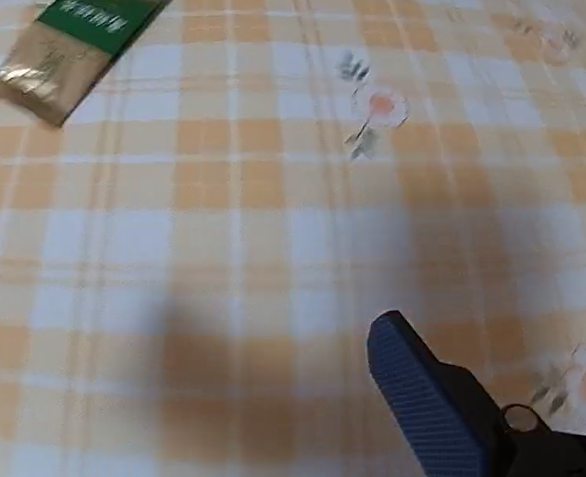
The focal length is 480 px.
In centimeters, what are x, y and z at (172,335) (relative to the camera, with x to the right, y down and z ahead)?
(-4.5, 3.8, 18.0)

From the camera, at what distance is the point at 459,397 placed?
82 millimetres

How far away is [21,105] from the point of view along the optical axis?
21.4cm

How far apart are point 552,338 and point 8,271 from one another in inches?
9.69

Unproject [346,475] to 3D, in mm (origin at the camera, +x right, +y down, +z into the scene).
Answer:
(24, 89, 167)

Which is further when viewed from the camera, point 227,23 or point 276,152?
point 227,23

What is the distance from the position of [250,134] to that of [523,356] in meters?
0.164

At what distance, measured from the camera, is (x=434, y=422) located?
0.277 ft

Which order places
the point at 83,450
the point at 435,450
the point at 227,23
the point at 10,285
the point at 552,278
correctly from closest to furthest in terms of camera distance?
1. the point at 435,450
2. the point at 83,450
3. the point at 10,285
4. the point at 552,278
5. the point at 227,23

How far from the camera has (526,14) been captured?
0.305 metres

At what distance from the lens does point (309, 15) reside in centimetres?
26.8

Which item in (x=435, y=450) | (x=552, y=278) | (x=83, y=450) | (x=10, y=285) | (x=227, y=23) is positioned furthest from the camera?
(x=227, y=23)

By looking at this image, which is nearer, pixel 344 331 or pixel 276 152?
pixel 344 331

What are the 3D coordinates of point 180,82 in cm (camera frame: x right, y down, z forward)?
(-5.6, -8.0, 23.3)

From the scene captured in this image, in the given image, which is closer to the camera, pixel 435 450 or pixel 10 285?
pixel 435 450

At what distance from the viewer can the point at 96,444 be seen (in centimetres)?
15.7

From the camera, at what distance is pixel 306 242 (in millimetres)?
204

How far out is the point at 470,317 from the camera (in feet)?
0.654

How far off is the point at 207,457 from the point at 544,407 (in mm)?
146

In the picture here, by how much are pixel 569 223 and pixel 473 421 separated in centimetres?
19.5

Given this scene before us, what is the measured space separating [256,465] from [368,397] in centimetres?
4.9

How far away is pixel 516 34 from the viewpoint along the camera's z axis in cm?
29.1

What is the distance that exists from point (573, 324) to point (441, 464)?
0.543 ft
